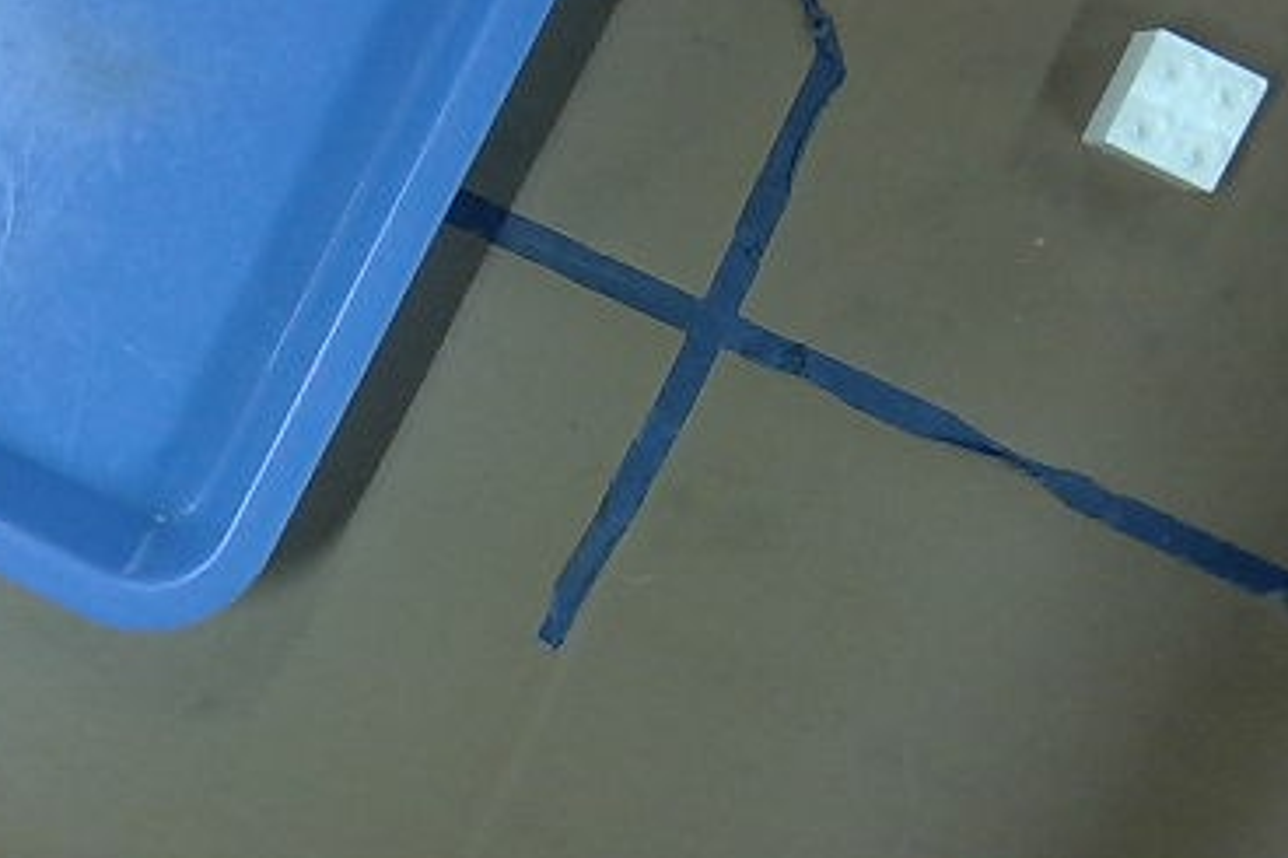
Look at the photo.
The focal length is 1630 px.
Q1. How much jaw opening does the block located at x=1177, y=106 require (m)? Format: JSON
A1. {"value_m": 0.036}

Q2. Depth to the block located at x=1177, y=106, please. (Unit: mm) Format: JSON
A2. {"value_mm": 418}

